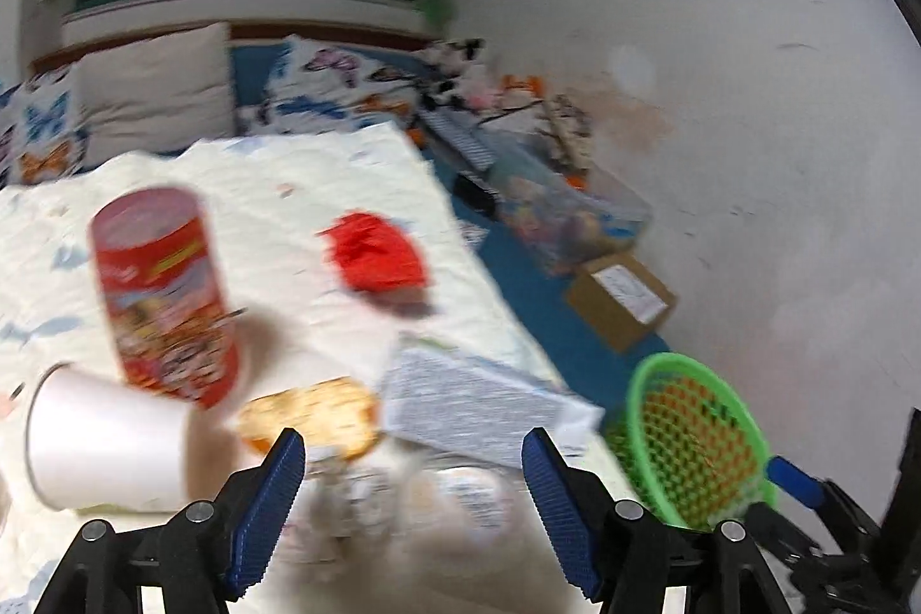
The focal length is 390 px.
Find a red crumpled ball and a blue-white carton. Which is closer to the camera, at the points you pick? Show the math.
Red crumpled ball: at (377, 255), depth ~ 27.4 cm
Blue-white carton: at (476, 404), depth ~ 17.2 cm
Comparison: 17.2 < 27.4
Answer: blue-white carton
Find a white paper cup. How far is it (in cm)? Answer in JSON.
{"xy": [100, 449], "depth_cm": 12.1}
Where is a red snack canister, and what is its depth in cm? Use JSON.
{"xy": [164, 296], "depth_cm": 13.9}
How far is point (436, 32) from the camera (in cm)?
163.0
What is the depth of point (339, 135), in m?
0.482
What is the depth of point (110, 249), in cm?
11.8
